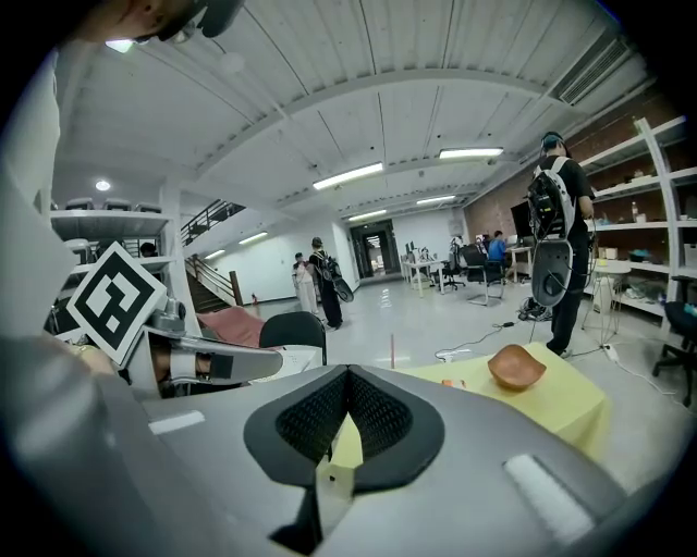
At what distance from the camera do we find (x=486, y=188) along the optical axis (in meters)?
3.66

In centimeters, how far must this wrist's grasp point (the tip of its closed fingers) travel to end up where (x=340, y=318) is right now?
276.1

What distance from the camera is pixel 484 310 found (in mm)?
2002

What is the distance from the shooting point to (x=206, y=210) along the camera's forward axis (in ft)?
13.81

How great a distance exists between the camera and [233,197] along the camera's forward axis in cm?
241.5

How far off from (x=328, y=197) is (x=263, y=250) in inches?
101.34

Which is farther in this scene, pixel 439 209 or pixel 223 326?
pixel 439 209

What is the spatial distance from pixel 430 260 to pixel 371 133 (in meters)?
2.67

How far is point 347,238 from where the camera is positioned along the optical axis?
507.4cm

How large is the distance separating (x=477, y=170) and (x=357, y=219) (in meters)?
3.63

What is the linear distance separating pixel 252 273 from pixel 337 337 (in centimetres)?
404.1

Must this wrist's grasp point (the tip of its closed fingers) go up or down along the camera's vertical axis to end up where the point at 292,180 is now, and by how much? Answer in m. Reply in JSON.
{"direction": "up", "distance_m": 2.060}

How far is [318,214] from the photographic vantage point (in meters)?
4.42

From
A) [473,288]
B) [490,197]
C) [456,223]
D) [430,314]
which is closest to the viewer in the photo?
[430,314]

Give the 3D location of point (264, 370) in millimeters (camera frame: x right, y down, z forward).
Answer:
(-87, 89, 146)

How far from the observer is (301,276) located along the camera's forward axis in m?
3.62

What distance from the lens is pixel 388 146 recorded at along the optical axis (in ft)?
7.36

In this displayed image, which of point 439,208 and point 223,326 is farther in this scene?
point 439,208

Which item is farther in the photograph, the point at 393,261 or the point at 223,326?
the point at 393,261

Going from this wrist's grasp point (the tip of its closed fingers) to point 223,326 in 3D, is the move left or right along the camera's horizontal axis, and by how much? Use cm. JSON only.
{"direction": "left", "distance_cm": 105.0}

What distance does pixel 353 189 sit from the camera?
3.77 m

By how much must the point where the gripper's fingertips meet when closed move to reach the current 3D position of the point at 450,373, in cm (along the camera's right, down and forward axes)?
(46.1, 35.3, 51.5)

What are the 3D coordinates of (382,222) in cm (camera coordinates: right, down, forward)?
(104.7, -193.4, 495.7)

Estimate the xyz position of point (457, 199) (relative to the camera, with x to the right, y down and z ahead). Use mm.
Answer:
(3541, -2757, 4476)

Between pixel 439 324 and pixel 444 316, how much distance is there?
0.989 ft

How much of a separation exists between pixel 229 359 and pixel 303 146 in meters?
2.83

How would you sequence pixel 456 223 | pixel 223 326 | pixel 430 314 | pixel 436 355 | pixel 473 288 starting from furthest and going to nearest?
pixel 456 223, pixel 473 288, pixel 430 314, pixel 436 355, pixel 223 326
